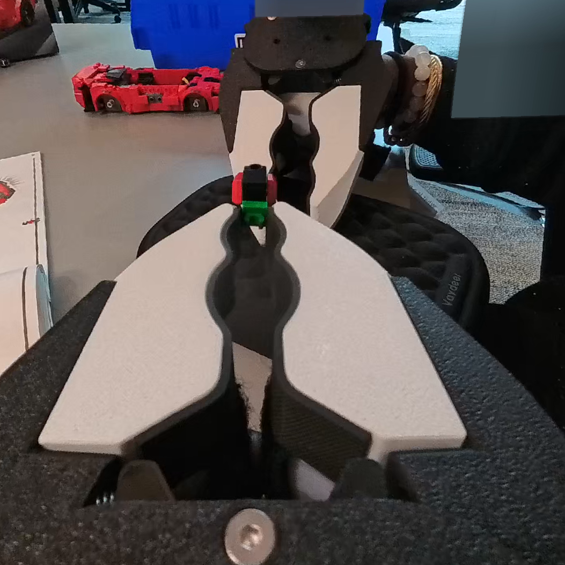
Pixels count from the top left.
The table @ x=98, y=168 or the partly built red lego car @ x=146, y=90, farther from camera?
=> The partly built red lego car is further.
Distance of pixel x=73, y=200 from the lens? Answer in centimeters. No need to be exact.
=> It's about 30 centimeters away.
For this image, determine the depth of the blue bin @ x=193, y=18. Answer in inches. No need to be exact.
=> Roughly 18 inches.
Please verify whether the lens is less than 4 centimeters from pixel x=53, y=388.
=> No.
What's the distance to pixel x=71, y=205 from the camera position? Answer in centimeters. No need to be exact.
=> 29 centimeters from the camera.
